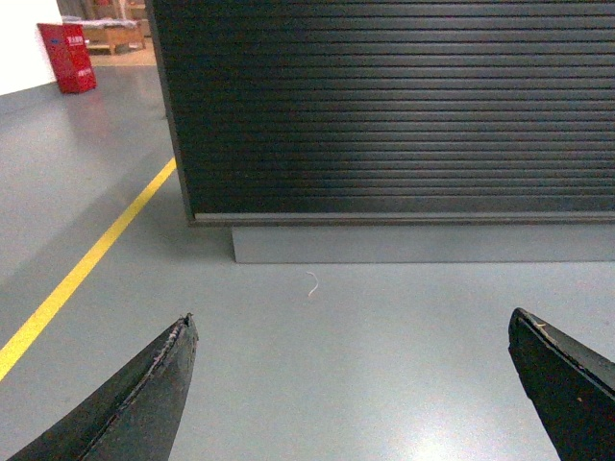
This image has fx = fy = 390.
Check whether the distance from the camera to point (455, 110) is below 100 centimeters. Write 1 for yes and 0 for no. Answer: 1
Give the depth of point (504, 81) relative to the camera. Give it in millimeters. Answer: That's 796 millimeters.
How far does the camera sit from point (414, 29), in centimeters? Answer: The depth is 74.0 centimeters.
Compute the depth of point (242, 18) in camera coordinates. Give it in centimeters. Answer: 72.6 centimeters or so.
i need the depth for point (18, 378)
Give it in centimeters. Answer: 74.1 centimeters from the camera.
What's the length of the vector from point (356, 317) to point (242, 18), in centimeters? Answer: ~66.2 centimeters
